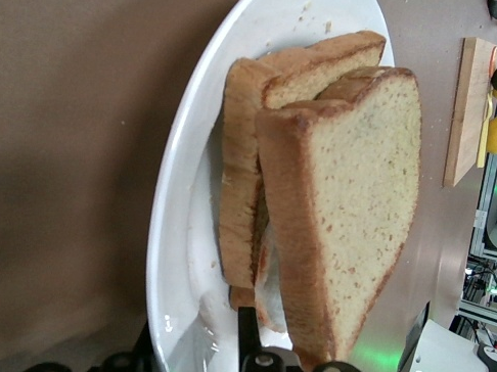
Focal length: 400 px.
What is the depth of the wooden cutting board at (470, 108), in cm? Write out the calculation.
Actual size ≈ 23.4 cm
Endpoints: (460, 179), (481, 40)
Size in pixels = √((481 − 460)² + (179 − 40)²) = 141 px
Depth = focal length × actual size ÷ size in pixels = 400 × 23.4 ÷ 141 = 66.4 cm
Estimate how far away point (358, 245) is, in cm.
17.3
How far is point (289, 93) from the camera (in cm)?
14.5
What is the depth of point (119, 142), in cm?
13.5
